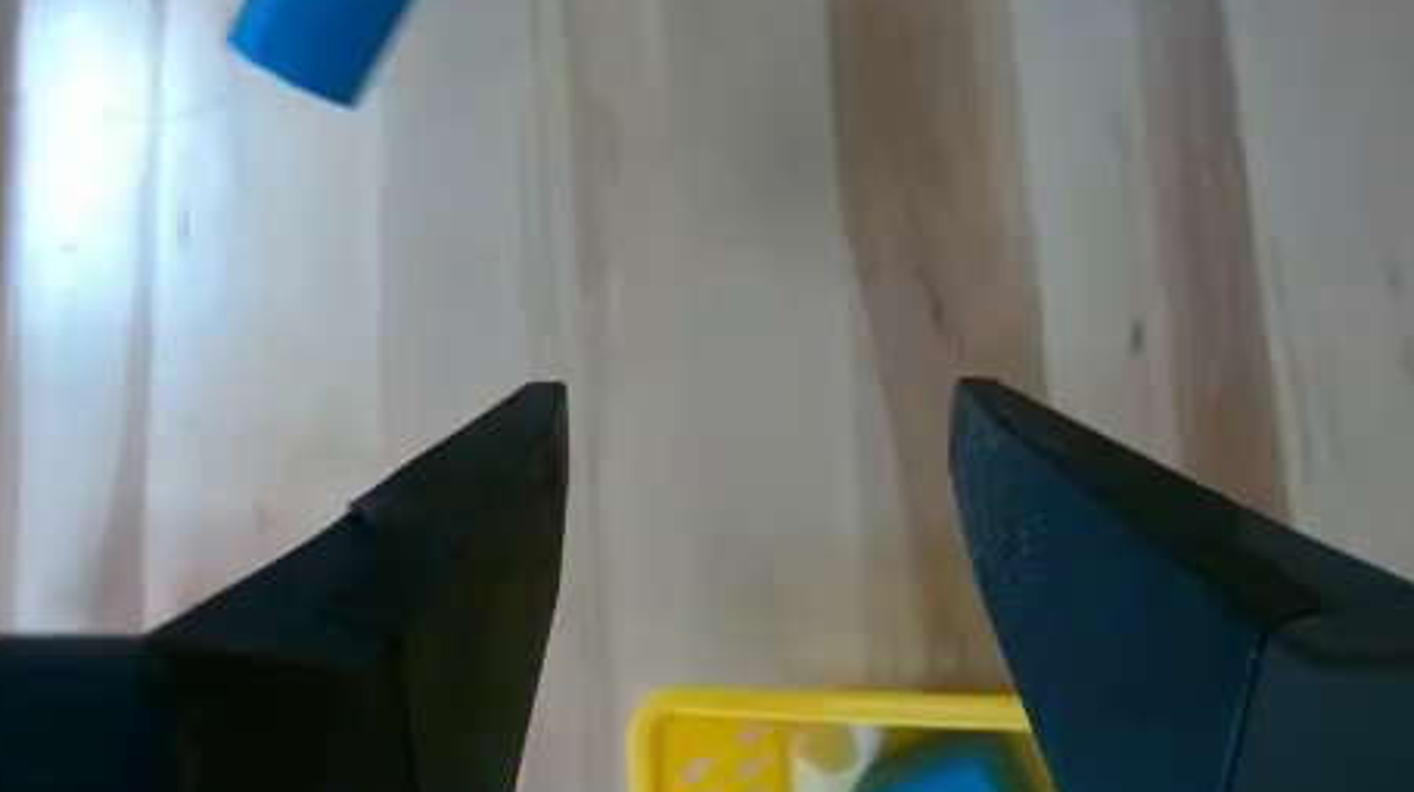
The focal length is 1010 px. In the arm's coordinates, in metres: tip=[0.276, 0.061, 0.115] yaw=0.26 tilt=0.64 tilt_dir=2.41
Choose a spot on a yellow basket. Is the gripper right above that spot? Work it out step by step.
Yellow basket: at (707, 734)
Where the gripper would land: (945, 432)
Error right in the picture ≈ -0.041 m
Error up in the picture ≈ -0.057 m
Picture right, in the arm's axes = (cos(yaw), sin(yaw)) = (cos(0.26), sin(0.26)) = (0.966, 0.257)
Picture up, in the arm's axes = (-sin(yaw), cos(yaw)) = (-0.257, 0.966)
Move = error right × picture right + error up × picture up = -0.041 × (0.966, 0.257) + (-0.057) × (-0.257, 0.966) = (-0.025, -0.066) m
Goal = tip + move = (0.276, 0.061) + (-0.025, -0.066) = (0.251, -0.005) m
Distance to move = √((-0.025)² + (-0.066)²) = 0.071 m
Lined up (within 0.02 m)? 0.071 ≥ 0.02, so no
